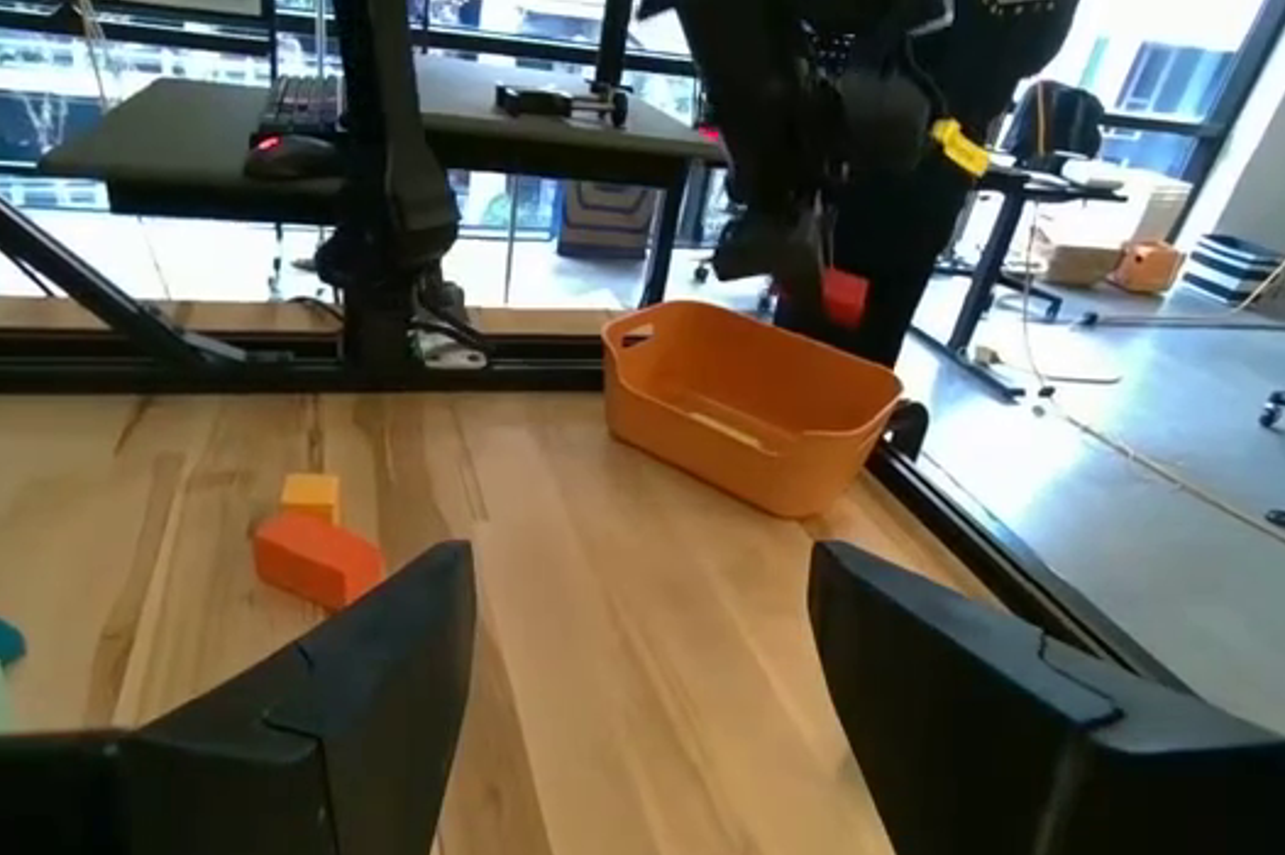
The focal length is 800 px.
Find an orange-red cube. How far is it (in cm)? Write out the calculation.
Pixel: (313, 558)
Endpoints: (303, 595), (332, 526)
Size in the image = sqrt((332 - 303)^2 + (595 - 526)^2) = 75 px
Physical size: about 3.9 cm
Depth = focal length * physical size / size in the image = 800 * 3.9 / 75 = 41.6 cm
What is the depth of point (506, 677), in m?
0.392
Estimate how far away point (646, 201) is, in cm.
352.6
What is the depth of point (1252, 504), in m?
2.545
